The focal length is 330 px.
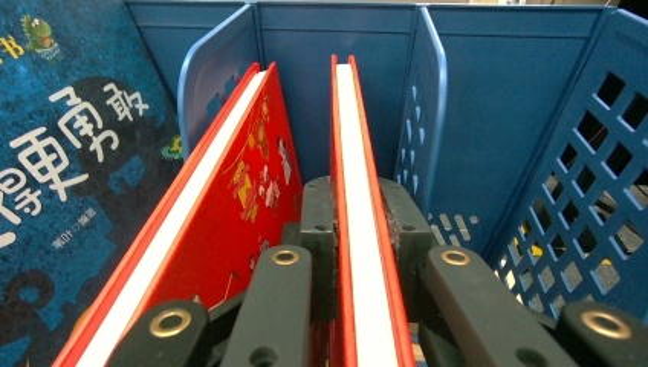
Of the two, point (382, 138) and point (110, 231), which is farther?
point (382, 138)

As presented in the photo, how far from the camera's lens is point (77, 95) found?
0.146 metres

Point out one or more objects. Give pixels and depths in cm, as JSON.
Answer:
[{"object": "blue rack", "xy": [489, 92], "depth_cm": 17.5}]

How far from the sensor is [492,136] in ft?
0.629

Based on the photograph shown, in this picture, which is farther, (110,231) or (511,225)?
(511,225)

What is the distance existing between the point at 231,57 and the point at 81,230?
101mm

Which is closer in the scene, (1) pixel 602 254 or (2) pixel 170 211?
(2) pixel 170 211

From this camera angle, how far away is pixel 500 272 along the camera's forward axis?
0.233m

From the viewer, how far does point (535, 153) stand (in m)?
0.192

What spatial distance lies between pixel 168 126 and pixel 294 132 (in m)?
0.075

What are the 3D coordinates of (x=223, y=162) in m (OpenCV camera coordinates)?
(-0.031, -0.006, 0.104)

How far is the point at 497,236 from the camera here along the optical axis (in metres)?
0.239

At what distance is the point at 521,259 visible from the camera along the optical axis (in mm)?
204

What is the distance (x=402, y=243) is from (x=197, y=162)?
0.216ft

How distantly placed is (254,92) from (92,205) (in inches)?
3.61

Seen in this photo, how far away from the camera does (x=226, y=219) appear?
106 millimetres

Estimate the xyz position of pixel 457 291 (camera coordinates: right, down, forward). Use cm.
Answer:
(2.4, 1.9, 5.8)

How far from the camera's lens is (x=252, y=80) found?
0.160 metres
